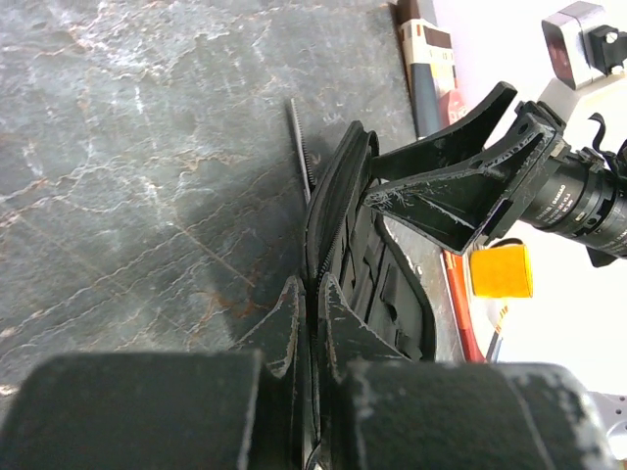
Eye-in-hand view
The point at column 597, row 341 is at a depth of 76 centimetres.
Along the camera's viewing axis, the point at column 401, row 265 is 36 centimetres out.
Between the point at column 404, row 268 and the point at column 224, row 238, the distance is 21 centimetres.
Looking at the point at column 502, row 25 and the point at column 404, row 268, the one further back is the point at column 502, row 25.
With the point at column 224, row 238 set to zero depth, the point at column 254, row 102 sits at 3 centimetres.
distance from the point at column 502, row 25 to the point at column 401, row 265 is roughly 56 centimetres
